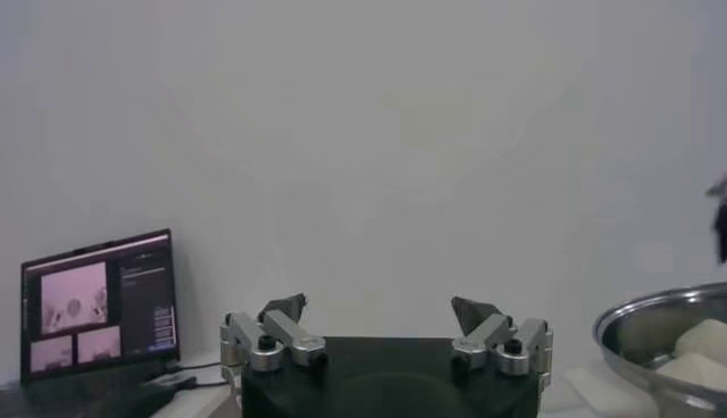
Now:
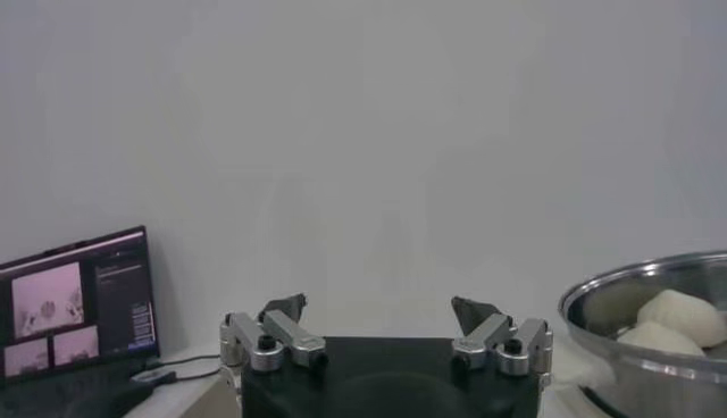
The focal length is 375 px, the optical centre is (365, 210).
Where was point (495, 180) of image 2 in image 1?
[524, 196]
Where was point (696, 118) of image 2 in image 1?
out of view
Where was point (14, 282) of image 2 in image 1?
[43, 278]
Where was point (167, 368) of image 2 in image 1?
[188, 373]
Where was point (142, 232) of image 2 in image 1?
[167, 235]
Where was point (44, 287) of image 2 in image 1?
[71, 285]
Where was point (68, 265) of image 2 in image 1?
[95, 264]
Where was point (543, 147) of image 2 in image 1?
[574, 164]
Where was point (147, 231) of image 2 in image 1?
[171, 234]
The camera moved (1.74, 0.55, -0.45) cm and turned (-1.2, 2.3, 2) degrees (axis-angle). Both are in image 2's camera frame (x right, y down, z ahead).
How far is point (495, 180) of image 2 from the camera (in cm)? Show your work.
Same point in image 1: (524, 196)
Lens distortion: small
Corrected for the turn = (524, 196) rotated by (1.2, -2.3, -2) degrees = (506, 183)
Parallax in x = 506 − 495 = 11 px
Pixels from centre = 506 − 365 = 141 px
Depth = (focal length × move right − pixels from centre × move ahead) ÷ parallax = (375 × 1.74 − 141 × (-0.45)) ÷ 11 = (652.5 − (-63.45)) ÷ 11 = 715.95 ÷ 11 = 65.1 cm
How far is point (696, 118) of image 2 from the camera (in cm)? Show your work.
Same point in image 1: out of view, so can't triangulate
Depth by eye ≈ 59.5 cm
